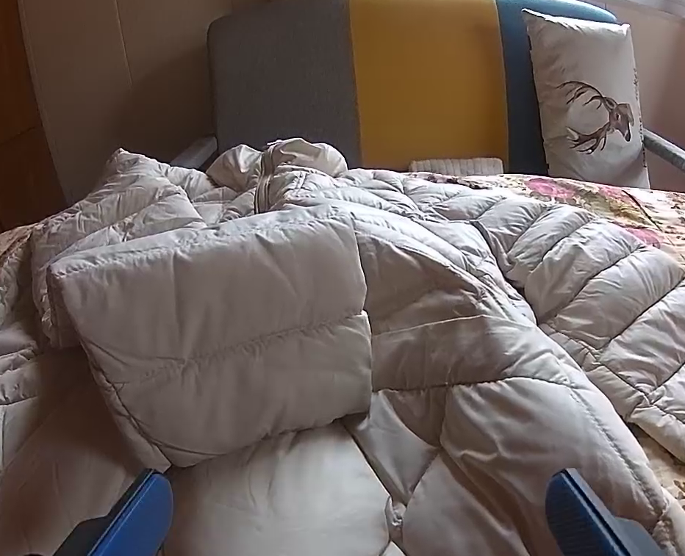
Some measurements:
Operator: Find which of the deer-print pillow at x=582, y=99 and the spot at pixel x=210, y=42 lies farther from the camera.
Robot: The spot at pixel x=210, y=42
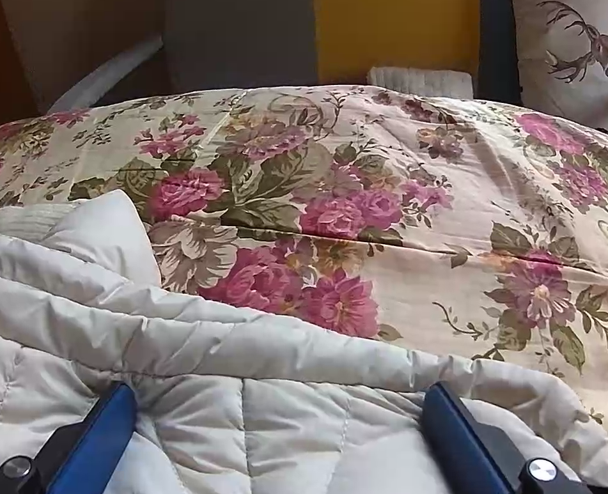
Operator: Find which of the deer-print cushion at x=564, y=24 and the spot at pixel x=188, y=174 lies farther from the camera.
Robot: The deer-print cushion at x=564, y=24
